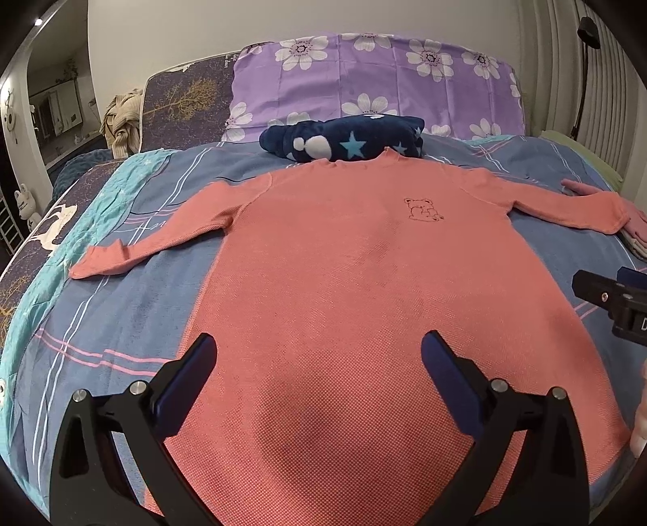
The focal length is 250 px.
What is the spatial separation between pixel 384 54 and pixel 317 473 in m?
1.268

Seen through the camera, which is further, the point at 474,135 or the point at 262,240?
the point at 474,135

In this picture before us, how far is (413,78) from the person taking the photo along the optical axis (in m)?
0.804

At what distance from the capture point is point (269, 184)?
1.223ft

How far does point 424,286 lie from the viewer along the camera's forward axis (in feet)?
0.669

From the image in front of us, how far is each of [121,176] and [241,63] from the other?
2.504 feet

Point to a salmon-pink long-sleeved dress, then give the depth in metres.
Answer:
[356,283], 0.212 metres

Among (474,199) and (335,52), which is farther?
(335,52)

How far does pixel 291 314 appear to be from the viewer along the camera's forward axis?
0.635 feet

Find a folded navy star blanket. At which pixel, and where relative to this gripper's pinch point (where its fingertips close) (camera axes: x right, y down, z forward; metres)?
(344,139), offset (0.048, -0.278, 0.316)

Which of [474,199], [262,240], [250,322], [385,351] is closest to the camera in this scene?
[385,351]

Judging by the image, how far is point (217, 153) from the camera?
24.63 inches

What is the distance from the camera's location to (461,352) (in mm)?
152

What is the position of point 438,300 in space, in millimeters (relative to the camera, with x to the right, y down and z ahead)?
(100, 32, 190)

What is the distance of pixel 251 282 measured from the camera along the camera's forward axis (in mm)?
222

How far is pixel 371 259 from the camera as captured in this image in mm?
234

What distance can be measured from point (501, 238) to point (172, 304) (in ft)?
1.240

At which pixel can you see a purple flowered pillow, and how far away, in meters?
[375,81], 0.822 meters

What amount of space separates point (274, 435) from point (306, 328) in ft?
0.273

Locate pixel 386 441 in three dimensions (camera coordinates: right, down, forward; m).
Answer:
(0.039, 0.104, 0.114)
